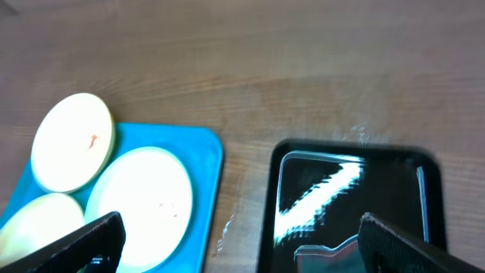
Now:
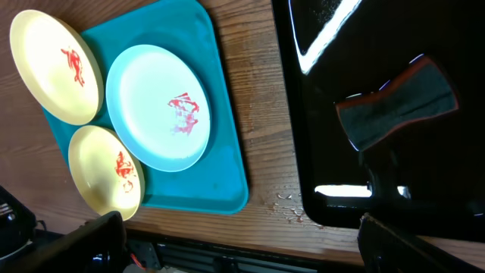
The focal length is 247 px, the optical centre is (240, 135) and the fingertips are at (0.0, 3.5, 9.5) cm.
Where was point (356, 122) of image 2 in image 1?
[313, 271]
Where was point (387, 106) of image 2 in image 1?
[339, 265]
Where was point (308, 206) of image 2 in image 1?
out of view
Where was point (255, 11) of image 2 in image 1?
[256, 160]
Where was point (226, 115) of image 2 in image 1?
[200, 234]
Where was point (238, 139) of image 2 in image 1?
[201, 261]
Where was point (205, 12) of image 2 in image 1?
[220, 148]
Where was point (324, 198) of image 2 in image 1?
out of view
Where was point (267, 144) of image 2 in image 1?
out of view
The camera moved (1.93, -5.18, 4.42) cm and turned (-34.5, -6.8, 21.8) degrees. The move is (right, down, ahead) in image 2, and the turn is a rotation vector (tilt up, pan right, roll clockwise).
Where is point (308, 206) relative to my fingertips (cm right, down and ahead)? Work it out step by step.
In image 1: out of view, so can't triangulate
Depth by eye ≈ 31.1 cm
Right of the camera ≈ 8.7 cm
Down from the camera ≈ 9.0 cm
Offset = (right, down, depth) − fingertips = (8.7, 9.0, 31.1) − (0.0, 3.5, 9.5) = (8.7, 5.5, 21.6) cm
Between the fingers? no
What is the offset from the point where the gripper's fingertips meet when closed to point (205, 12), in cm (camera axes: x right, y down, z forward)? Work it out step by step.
In image 1: (220, 148)
Lens distortion: small
Corrected for the turn = (220, 148) rotated by (34.5, 6.8, -21.8) degrees = (224, -10)
Disparity in y = -10 − 12 = -22 px
Pixels from centre = -10 − 135 = -145 px
Depth = (focal length × move down − pixels from centre × move ahead) ÷ disparity = (247 × (-5.18) − (-145) × 4.42) ÷ (-22) = (-1279.46 − (-640.9)) ÷ (-22) = -638.56 ÷ (-22) = 29.0 cm
Right of the camera = (x − centre x) × depth ÷ focal length = (205 − 240) × 29.0 ÷ 247 = -4.1 cm
Down from the camera = (y − centre y) × depth ÷ focal length = (12 − 135) × 29.0 ÷ 247 = -14.4 cm
Offset = (right, down, depth) − fingertips = (-4.1, -14.4, 29.0) − (0.0, 3.5, 9.5) = (-4.1, -17.9, 19.5) cm
Between the fingers? no
